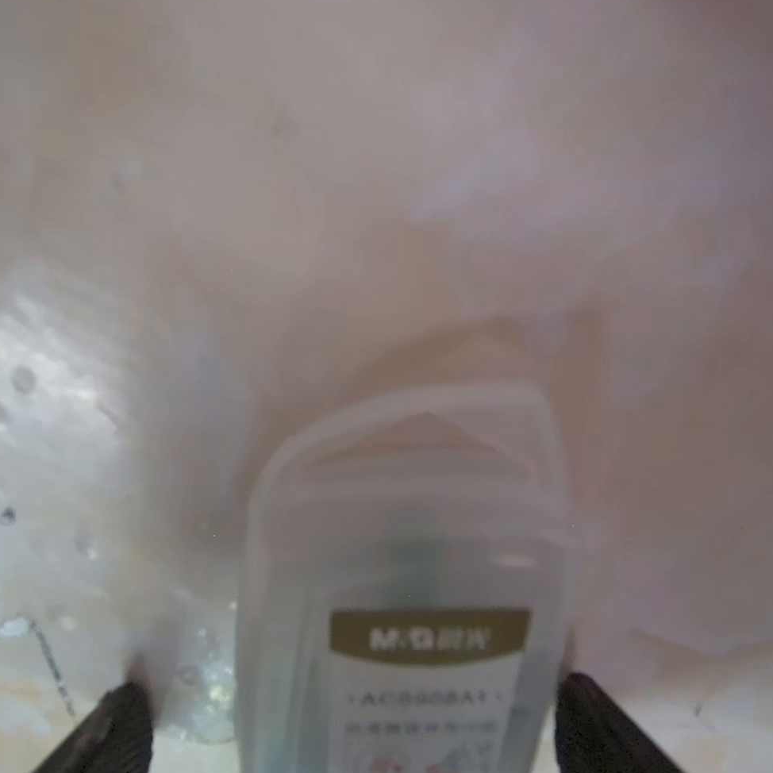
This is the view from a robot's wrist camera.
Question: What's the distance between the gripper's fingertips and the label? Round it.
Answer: 3 cm

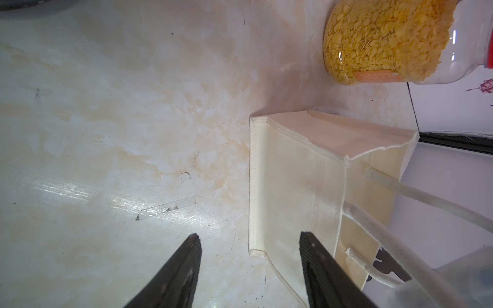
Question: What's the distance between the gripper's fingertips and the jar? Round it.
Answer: 29 cm

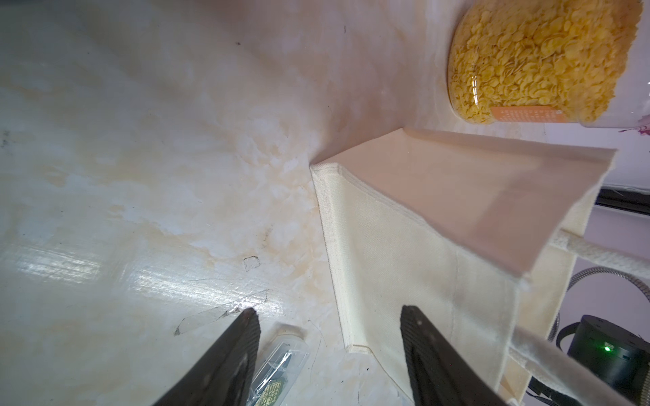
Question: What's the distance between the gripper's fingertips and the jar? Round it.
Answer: 28 cm

